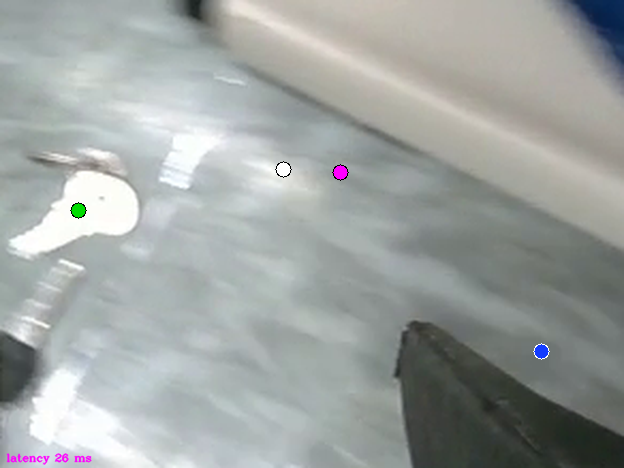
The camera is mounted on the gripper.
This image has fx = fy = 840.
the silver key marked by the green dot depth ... 0.28 m
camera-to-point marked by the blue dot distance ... 0.26 m
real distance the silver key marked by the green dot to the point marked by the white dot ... 0.07 m
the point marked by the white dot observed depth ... 0.27 m
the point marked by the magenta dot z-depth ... 0.27 m
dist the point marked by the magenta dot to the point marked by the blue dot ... 0.08 m
